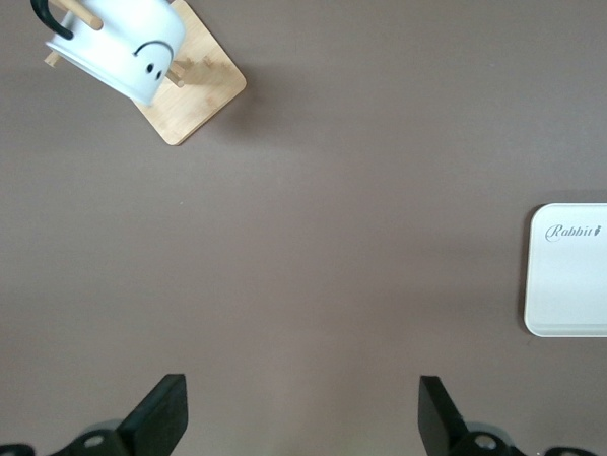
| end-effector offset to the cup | 164 millimeters to the left, 214 millimeters up, 196 millimeters forward |
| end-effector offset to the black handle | 211 millimeters to the left, 228 millimeters up, 168 millimeters forward |
